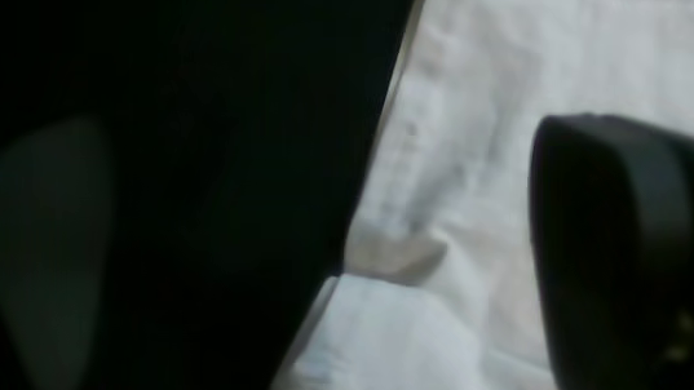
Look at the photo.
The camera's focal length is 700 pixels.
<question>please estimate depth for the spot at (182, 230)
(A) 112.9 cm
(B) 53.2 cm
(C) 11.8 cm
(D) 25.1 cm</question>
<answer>(D) 25.1 cm</answer>
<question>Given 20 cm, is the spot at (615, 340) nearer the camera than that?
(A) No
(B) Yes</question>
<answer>(B) Yes</answer>
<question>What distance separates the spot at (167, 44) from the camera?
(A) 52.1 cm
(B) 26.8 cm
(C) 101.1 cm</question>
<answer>(B) 26.8 cm</answer>
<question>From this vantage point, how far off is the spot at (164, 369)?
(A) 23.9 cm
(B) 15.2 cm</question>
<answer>(A) 23.9 cm</answer>
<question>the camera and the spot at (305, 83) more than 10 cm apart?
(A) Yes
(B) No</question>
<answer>(A) Yes</answer>
